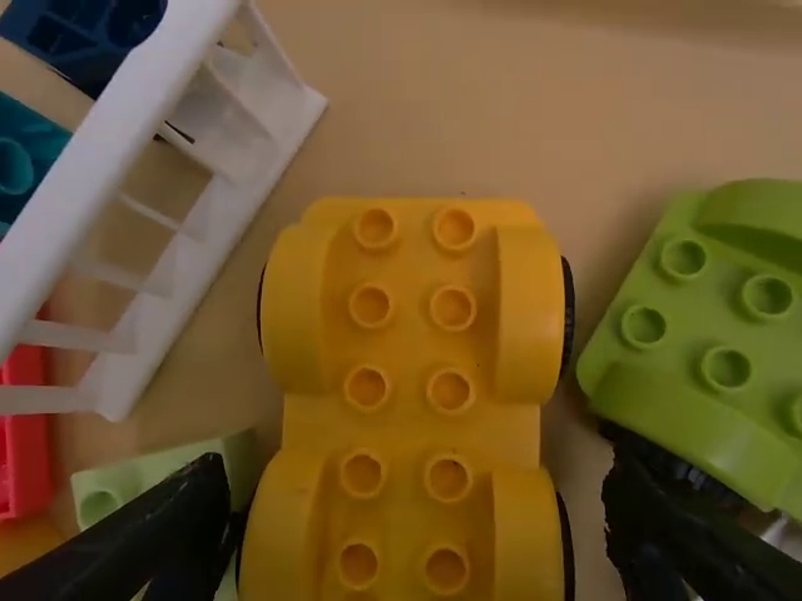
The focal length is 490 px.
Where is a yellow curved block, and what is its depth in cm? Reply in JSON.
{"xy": [414, 313], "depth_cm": 9.5}
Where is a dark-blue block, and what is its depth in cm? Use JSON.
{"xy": [84, 38], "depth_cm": 10.1}
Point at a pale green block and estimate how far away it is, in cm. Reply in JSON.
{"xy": [104, 488], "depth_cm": 10.1}
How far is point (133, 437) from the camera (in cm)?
12.4
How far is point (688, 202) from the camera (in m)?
0.10
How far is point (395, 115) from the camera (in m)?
0.13
